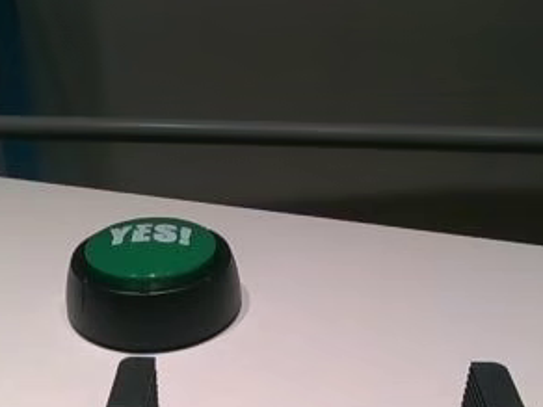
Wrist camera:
please estimate depth for point [82, 166]
40.4 inches

Tell me the distance between the camera and point [233, 65].
36.4 inches

Could you work out the distance between point [41, 406] and point [82, 166]?
29.7 inches

how much deeper in the frame is point [490, 288] than point [39, 365]
2.4 inches

So how far away from us is point [322, 231] in this picture?
17.9 inches

What's the depth of point [41, 406] in this frame?
11.9 inches

How far from the camera would you say point [92, 320] is?
13.4 inches

Estimate the distance that separates point [233, 65] and point [322, 231].
20.1 inches

